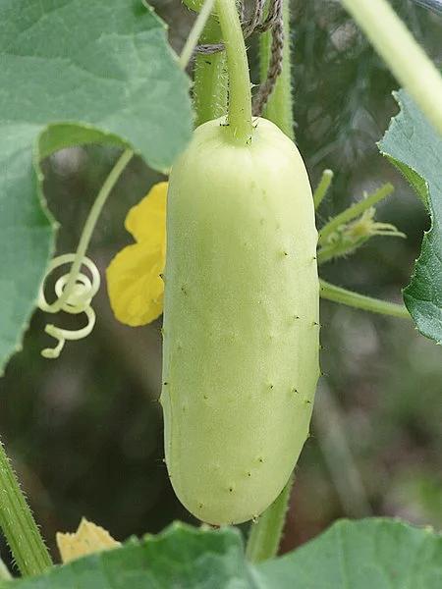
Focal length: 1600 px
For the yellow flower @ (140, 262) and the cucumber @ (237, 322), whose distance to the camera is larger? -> The yellow flower.
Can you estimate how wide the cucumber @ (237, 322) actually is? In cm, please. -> 3.9 centimetres.
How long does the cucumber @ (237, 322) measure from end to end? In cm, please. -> 10.5 centimetres.
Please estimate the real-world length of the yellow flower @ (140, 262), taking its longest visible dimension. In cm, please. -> 4.6 centimetres.
